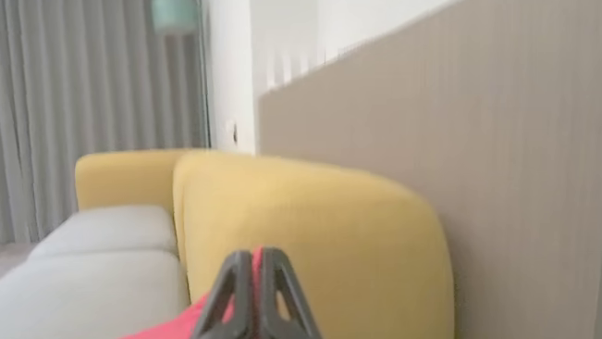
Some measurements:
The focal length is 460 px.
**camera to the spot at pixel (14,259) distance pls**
That's 2.736 m.

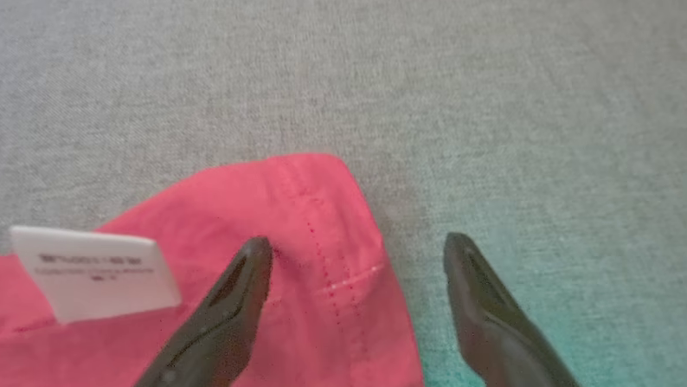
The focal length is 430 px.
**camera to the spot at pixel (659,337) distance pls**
That's 0.102 m.

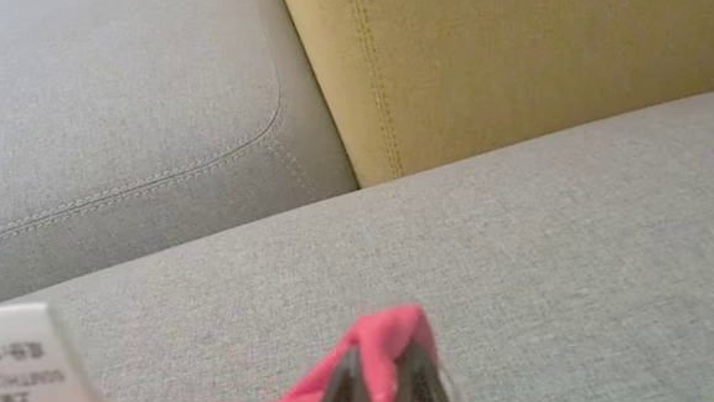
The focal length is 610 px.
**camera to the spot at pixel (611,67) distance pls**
That's 0.416 m.

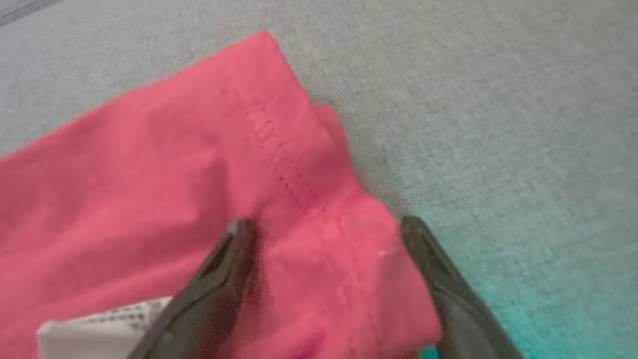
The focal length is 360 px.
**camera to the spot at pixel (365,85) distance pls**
That's 0.135 m.

